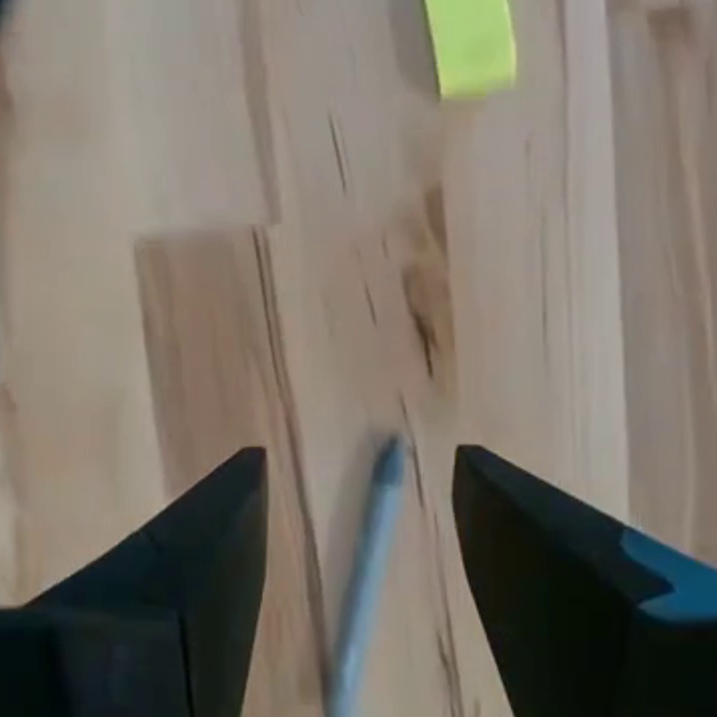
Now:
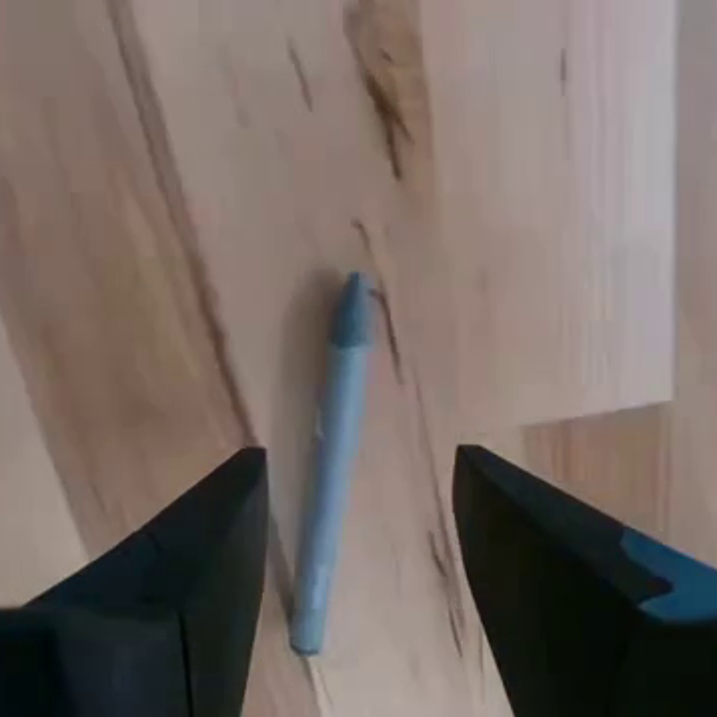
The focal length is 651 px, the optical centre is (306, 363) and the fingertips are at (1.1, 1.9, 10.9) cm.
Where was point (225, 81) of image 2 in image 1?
[322, 304]
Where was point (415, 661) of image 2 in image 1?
out of view
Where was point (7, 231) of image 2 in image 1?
[172, 381]
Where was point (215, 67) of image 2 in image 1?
[317, 295]
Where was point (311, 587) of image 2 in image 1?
[344, 667]
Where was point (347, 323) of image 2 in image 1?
[387, 466]
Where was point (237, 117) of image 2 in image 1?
[328, 328]
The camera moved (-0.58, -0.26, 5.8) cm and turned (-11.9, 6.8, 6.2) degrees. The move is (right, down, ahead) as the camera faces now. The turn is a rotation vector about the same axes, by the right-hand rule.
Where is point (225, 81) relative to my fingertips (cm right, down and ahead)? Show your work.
Match in image 1: (322, 304)
Lens distortion: small
Without the rotation = (322, 304) rotated by (11.9, -6.8, -6.2) degrees = (229, 165)
Shift in y = 165 − 81 = 84 px
Pixels from centre = 165 − 363 = -198 px
Depth = (focal length × move down − pixels from centre × move ahead) / shift = (651 × (-0.26) − (-198) × 5.8) / 84 = (-169.26 − (-1148.4)) / 84 = 979.14 / 84 = 11.7 cm
Right of the camera = (x − centre x) × depth / focal length = (225 − 306) × 11.7 / 651 = -1.5 cm
Down from the camera = (y − centre y) × depth / focal length = (81 − 363) × 11.7 / 651 = -5.1 cm
Offset = (right, down, depth) − fingertips = (-1.5, -5.1, 11.7) − (1.1, 1.9, 10.9) = (-2.6, -7.0, 0.8) cm
Would closing now pinch that exact spot? no
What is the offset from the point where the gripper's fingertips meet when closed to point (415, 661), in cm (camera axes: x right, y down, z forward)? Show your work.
Match in image 1: out of view, so can't triangulate
Estimated depth ≈ 15.5 cm
Right of the camera = (x − centre x) × depth / focal length = (415 − 306) × 15.5 / 651 = 2.6 cm
Down from the camera = (y − centre y) × depth / focal length = (661 − 363) × 15.5 / 651 = 7.1 cm
Offset = (right, down, depth) − fingertips = (2.6, 7.1, 15.5) − (1.1, 1.9, 10.9) = (1.5, 5.2, 4.6) cm
Would closing now pinch that exact spot? no
